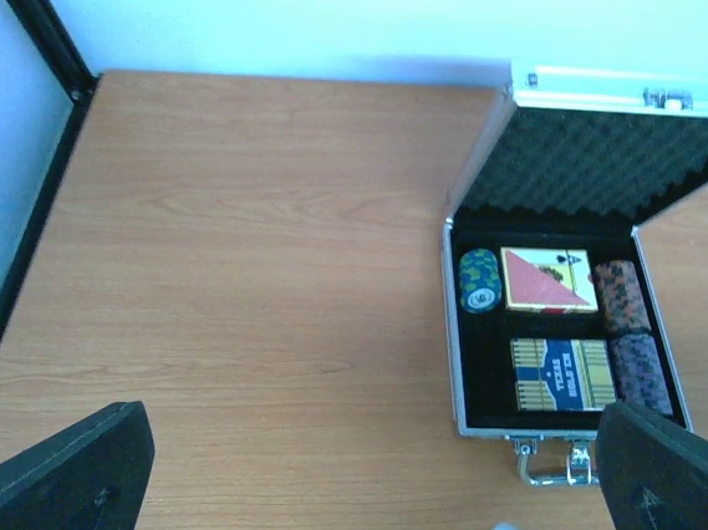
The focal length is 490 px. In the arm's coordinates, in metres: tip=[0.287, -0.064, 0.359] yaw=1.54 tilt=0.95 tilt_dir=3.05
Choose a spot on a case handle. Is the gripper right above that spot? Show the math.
Case handle: at (581, 474)
Where the gripper would land: (337, 505)
Offset right in the picture ≈ 0.207 m
Offset up in the picture ≈ 0.023 m
Picture right, in the arm's axes = (cos(yaw), sin(yaw)) = (cos(1.54), sin(1.54)) = (0.031, 1.000)
Picture up, in the arm's axes = (-sin(yaw), cos(yaw)) = (-1.000, 0.031)
Move = offset right × picture right + offset up × picture up = 0.207 × (0.031, 1.000) + 0.023 × (-1.000, 0.031) = (-0.017, 0.208) m
Target = tip + move = (0.287, -0.064) + (-0.017, 0.208) = (0.270, 0.144) m
Distance to move = √((-0.017)² + 0.208²) = 0.209 m
Lined up (within 0.02 m)? 0.209 ≥ 0.02, so no
